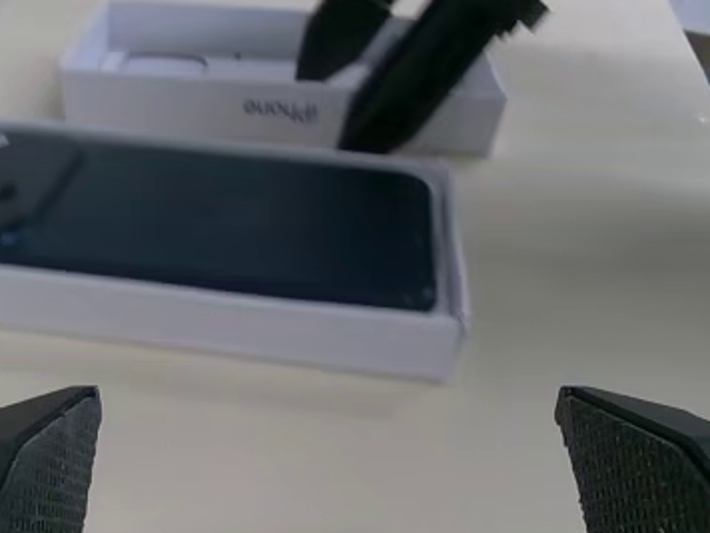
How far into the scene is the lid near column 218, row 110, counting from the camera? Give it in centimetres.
32.1 centimetres
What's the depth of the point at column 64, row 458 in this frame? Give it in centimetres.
8.4 centimetres
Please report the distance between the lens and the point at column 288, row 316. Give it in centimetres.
20.8 centimetres
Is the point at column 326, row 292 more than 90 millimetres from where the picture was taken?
Yep
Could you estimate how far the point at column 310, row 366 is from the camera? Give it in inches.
8.5 inches
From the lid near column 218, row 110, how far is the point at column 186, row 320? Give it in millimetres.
137 millimetres
